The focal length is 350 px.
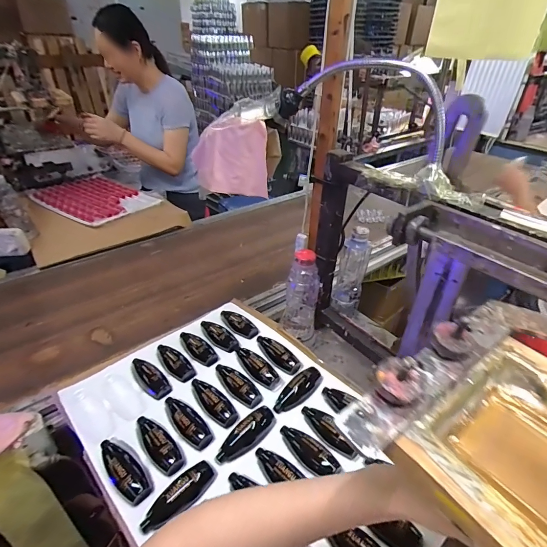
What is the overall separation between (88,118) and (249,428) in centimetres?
154.9

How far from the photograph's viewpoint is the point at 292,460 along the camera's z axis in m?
0.530

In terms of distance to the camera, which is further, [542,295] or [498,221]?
[498,221]

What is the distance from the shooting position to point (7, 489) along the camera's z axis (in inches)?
24.90

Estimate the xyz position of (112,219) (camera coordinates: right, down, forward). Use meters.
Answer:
(-0.596, -0.200, 1.298)

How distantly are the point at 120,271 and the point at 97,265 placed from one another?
0.266 ft

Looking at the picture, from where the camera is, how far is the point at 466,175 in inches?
65.36

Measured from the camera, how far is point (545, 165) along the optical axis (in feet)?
4.854

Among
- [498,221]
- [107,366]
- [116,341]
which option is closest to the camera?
[498,221]

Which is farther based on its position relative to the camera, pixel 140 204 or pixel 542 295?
pixel 140 204

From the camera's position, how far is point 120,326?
869 millimetres

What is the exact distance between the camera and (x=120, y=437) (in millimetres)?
544

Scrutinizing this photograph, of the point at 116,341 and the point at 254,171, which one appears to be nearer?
the point at 254,171

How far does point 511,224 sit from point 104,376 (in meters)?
0.676

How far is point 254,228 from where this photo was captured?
4.222 feet

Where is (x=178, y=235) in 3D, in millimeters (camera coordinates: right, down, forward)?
(-332, -133, 1230)

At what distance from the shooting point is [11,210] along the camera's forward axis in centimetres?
121.6

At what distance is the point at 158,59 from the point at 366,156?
123.1 cm

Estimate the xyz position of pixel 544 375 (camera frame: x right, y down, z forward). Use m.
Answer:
(0.212, 0.080, 0.275)

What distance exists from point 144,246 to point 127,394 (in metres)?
0.683

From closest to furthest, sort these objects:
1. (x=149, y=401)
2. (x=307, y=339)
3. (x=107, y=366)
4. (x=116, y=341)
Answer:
(x=149, y=401)
(x=107, y=366)
(x=307, y=339)
(x=116, y=341)

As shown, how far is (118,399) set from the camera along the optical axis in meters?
0.602

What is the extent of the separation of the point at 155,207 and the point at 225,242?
1.296 feet
